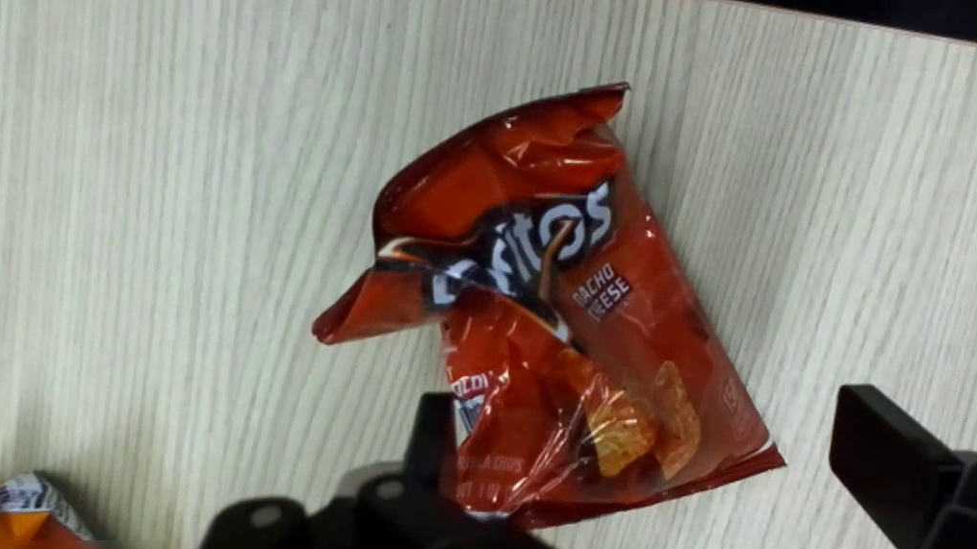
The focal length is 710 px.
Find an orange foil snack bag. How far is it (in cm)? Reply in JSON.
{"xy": [610, 419], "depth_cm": 19.7}
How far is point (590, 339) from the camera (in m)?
0.196
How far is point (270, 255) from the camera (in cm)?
26.2
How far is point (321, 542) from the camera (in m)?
0.112
